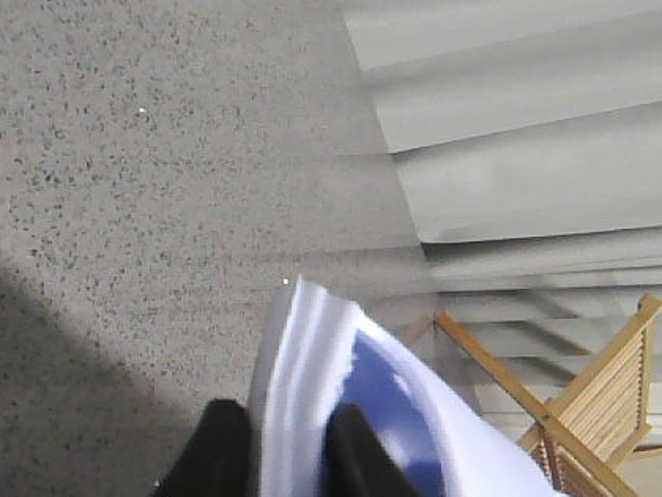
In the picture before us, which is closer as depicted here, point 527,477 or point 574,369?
point 527,477

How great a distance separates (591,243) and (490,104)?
1.013ft

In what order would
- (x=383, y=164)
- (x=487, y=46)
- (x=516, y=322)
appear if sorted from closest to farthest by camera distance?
(x=487, y=46) < (x=383, y=164) < (x=516, y=322)

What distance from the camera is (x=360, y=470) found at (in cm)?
9.2

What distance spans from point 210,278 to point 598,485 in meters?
0.727

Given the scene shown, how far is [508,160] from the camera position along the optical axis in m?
0.891

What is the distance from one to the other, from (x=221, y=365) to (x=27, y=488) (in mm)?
158

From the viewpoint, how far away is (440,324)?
1099 mm

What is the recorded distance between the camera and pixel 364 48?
0.754 meters

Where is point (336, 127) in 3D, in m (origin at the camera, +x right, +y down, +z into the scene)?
(0.005, -0.103, 0.655)

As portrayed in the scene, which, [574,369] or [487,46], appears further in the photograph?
[574,369]

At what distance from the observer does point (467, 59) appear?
0.762 meters

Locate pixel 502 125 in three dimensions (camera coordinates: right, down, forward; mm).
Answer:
(181, -131, 838)

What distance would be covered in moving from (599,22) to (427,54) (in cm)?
15.3

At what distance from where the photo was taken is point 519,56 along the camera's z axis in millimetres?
757

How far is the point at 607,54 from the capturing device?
0.749 m

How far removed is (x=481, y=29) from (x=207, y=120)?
401mm

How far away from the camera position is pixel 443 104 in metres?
0.819

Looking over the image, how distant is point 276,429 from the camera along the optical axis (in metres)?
0.101

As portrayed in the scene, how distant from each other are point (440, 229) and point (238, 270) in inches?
24.14

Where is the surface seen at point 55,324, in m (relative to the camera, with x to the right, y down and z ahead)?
(-0.099, 0.027, 0.274)

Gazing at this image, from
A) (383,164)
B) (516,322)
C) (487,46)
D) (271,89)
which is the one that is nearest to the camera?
(271,89)

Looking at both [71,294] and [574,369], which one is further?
[574,369]
